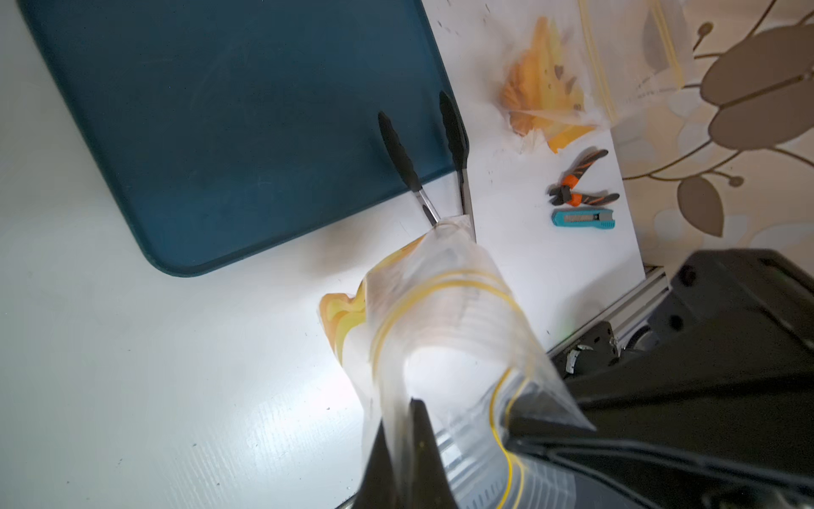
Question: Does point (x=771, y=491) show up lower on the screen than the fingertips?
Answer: Yes.

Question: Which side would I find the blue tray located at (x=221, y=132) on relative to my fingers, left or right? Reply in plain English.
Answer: In this image, the blue tray located at (x=221, y=132) sits on the gripper's left.

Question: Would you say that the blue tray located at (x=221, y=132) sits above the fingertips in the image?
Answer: Yes.

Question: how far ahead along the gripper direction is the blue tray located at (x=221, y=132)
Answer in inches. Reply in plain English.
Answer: The along-axis distance from the fingertips to the blue tray located at (x=221, y=132) works out to 9.3in.

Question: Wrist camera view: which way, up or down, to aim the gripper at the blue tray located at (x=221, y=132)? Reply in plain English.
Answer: To line up on the blue tray located at (x=221, y=132), the camera view shows the gripper should go up.

